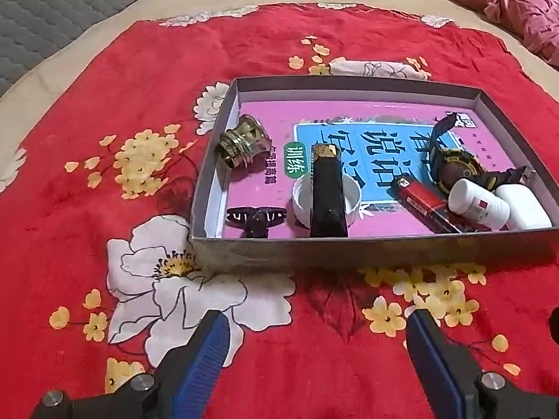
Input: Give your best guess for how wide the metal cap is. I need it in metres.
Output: 0.043 metres
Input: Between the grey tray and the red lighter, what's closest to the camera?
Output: The grey tray
